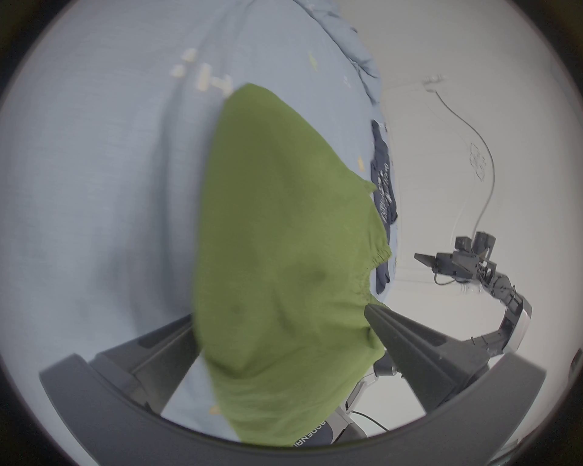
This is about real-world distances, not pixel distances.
(1) Can you estimate how far the spot at pixel [154, 294] is from the spot at pixel [172, 131]?
Solution: Estimated: 9.0 centimeters.
(2) Where along the depth axis is the spot at pixel [176, 313], counting from the camera?
Solution: I'd say 7.0 centimeters.
(3) Tell me the distance from the viewpoint to the spot at pixel [407, 254].
Solution: It's roughly 76.3 centimeters from the lens.
(4) The spot at pixel [176, 313] and the spot at pixel [382, 191]: distance?
Solution: Roughly 63.3 centimeters.
